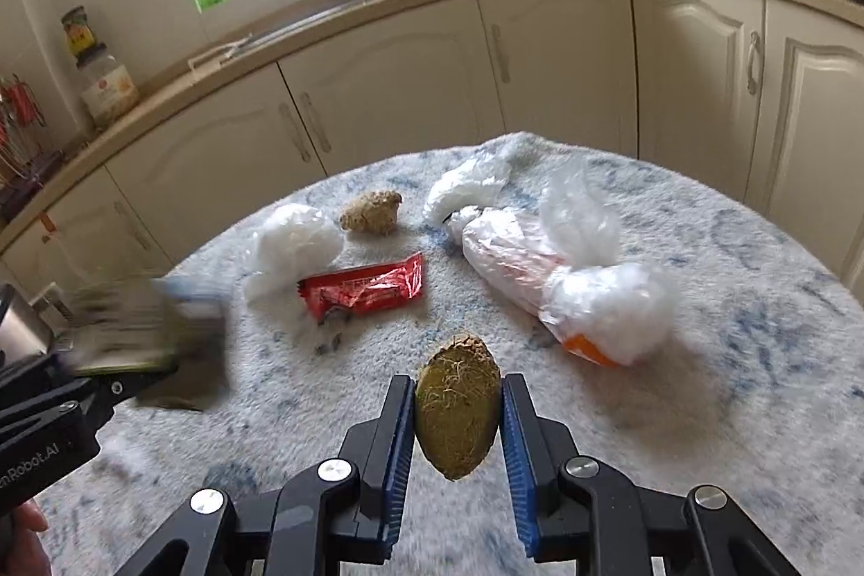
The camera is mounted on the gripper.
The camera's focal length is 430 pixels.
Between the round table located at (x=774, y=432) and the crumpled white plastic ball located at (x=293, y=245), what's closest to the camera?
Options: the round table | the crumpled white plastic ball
the round table
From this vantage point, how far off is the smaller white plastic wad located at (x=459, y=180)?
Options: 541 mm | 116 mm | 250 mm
250 mm
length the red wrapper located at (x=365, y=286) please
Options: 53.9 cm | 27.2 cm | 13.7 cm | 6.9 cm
6.9 cm
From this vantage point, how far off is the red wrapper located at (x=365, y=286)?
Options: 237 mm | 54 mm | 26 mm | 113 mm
237 mm
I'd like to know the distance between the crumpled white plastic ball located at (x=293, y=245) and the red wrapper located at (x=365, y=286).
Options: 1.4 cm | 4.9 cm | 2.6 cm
4.9 cm
